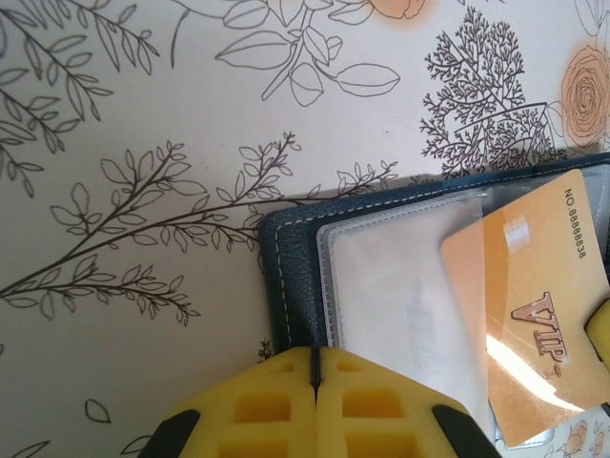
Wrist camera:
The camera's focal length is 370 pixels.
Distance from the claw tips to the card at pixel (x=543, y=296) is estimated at 3 inches.
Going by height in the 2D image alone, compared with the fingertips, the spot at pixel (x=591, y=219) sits higher.
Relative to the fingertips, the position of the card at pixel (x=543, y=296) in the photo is higher.
